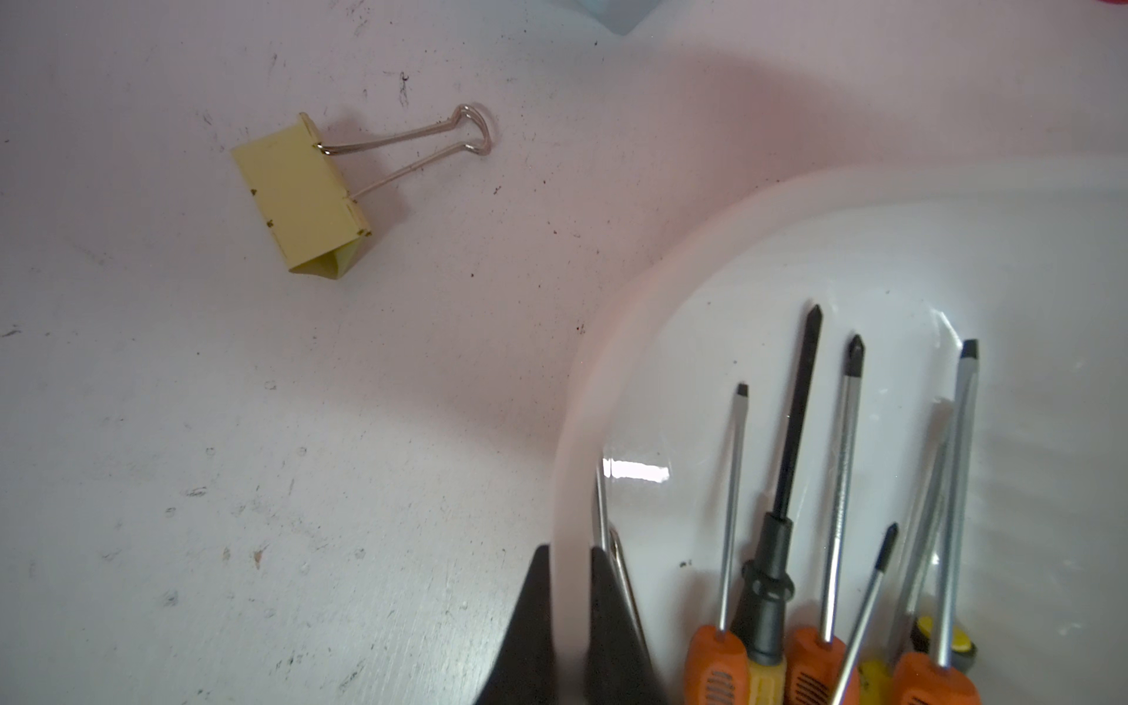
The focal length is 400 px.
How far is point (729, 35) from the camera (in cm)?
19.7
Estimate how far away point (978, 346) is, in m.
0.137
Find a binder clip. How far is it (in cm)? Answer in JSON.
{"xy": [315, 218], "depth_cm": 15.0}
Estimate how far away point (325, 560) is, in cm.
16.0
